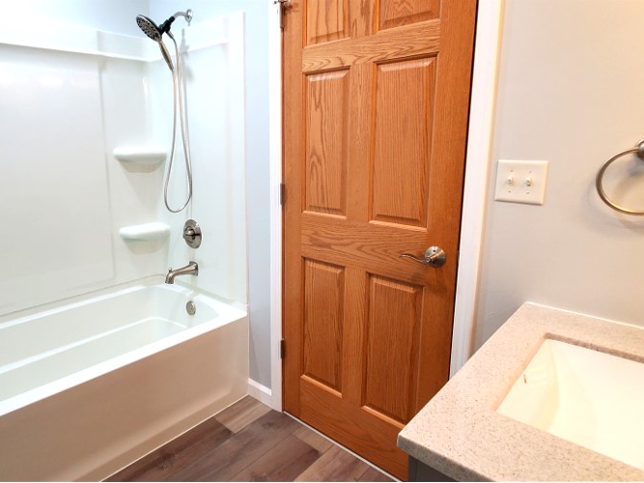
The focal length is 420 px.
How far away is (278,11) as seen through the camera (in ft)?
5.63

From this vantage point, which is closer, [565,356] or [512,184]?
[565,356]

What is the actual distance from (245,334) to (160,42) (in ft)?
5.07

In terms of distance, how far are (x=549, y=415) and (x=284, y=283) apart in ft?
3.85

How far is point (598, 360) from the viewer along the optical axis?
3.44 ft

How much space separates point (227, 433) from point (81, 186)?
1.45 meters

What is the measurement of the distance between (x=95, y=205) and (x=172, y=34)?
3.27ft

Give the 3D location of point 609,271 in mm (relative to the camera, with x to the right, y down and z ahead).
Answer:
(708, 77, 1195)

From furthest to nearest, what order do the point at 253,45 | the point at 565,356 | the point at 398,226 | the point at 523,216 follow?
the point at 253,45, the point at 398,226, the point at 523,216, the point at 565,356

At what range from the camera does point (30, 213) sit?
1.90 metres

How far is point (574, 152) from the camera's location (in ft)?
3.95

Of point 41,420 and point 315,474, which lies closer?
point 41,420

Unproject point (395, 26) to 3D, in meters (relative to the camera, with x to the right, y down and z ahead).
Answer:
(0.23, -0.71, 1.46)

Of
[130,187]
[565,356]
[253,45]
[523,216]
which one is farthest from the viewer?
[130,187]

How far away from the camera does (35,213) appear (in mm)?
1914

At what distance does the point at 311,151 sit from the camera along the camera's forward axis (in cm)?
175

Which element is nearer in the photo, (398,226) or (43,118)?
(398,226)

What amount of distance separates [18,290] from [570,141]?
229 cm

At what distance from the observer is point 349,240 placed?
170 cm

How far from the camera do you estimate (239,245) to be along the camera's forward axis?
208 centimetres

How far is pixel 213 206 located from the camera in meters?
2.16

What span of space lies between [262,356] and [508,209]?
134cm

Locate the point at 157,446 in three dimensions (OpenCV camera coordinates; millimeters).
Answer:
(-721, 896, 1758)
